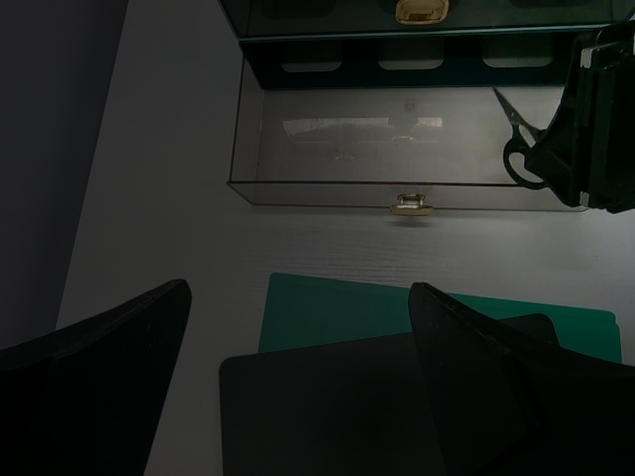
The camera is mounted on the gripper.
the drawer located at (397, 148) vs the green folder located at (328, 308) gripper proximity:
green folder
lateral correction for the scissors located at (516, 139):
right
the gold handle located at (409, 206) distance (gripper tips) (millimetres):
220
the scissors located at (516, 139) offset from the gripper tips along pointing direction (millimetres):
197
